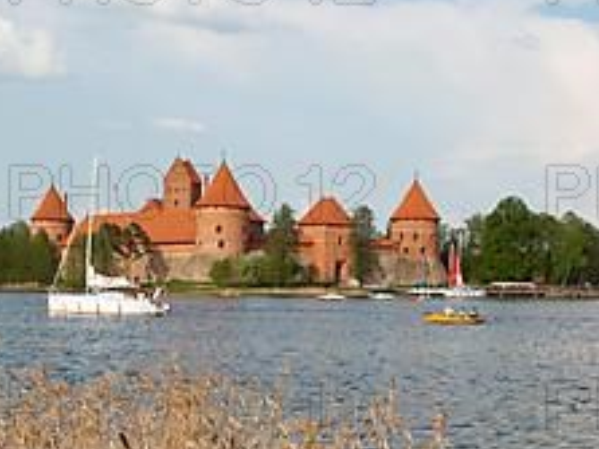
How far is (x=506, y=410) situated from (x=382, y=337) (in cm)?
3207

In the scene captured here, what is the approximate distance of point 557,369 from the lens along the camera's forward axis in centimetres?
3849

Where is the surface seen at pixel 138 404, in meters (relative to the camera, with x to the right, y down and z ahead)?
(-1.07, 1.20, 9.28)

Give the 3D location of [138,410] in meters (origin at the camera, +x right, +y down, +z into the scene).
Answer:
(-1.04, 1.20, 8.99)

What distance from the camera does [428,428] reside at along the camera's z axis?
21.1 meters

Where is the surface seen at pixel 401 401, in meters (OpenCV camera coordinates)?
(1.88, 3.27, 25.82)

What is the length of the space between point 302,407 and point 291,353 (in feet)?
65.7

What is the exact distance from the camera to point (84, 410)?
26.9 ft

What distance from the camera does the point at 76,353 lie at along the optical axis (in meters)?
39.9

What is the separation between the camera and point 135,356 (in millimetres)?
38701

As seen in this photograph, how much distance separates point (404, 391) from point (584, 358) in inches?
671

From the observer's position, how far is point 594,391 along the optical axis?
31.0 meters

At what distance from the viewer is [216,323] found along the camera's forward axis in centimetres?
6876

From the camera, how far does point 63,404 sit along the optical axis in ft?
30.8

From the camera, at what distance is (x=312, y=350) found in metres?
44.9

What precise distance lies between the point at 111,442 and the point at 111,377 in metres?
1.19
